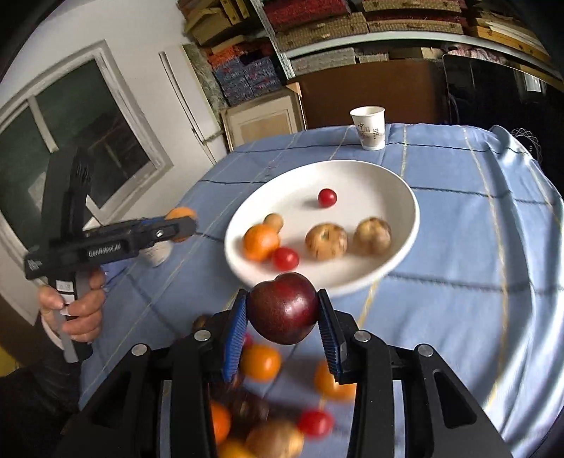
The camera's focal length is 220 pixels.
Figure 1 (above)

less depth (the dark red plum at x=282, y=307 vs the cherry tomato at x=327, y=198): dark red plum
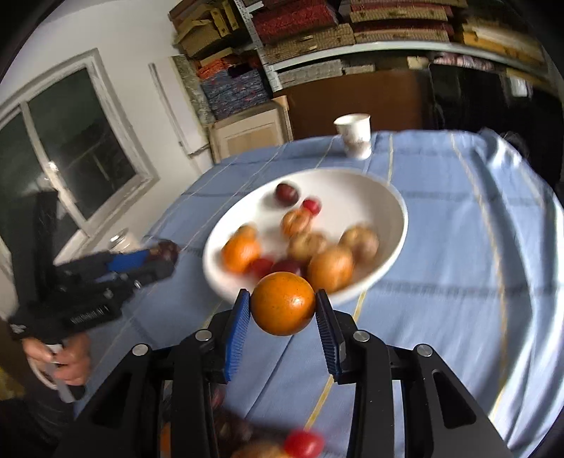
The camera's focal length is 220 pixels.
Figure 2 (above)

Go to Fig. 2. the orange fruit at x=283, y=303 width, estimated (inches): 1.3
